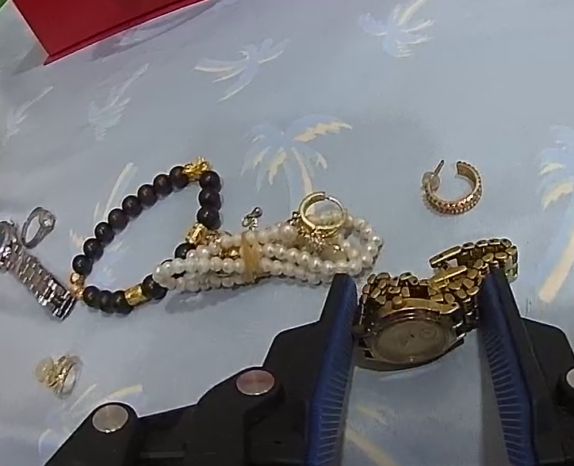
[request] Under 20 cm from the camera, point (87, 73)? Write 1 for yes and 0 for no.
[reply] 0
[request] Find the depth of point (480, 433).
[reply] Depth: 10.4 cm.
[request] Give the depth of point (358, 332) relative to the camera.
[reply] Depth: 11.6 cm.
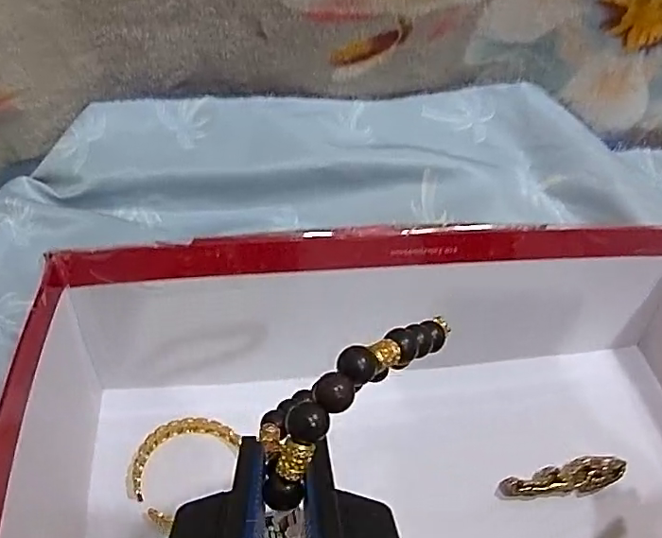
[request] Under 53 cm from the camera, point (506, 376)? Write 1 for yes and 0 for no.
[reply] 1
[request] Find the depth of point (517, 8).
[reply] Depth: 34.3 cm.
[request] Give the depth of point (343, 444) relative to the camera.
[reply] Depth: 26.5 cm.
